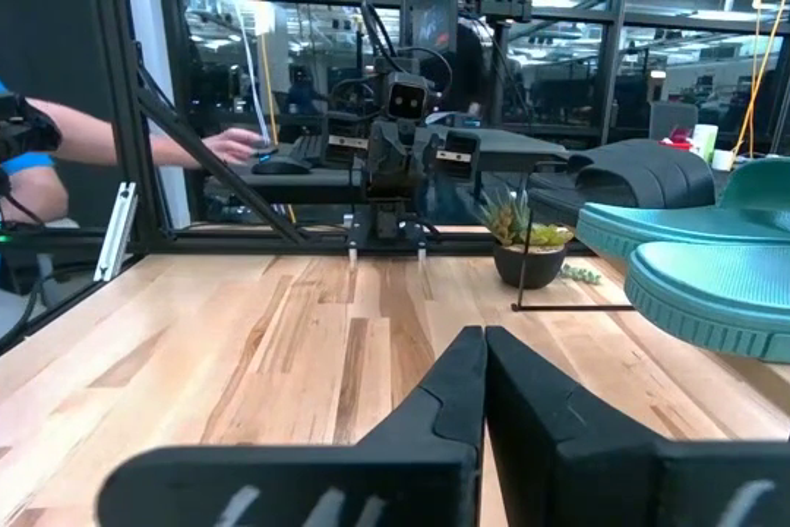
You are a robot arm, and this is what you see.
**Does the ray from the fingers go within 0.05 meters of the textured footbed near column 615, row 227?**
no

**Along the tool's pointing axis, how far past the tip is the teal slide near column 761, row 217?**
around 0.217 meters

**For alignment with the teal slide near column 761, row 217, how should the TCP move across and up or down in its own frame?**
0.205 meters right and 0.027 meters down

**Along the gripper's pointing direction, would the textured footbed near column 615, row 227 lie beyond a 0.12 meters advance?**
yes

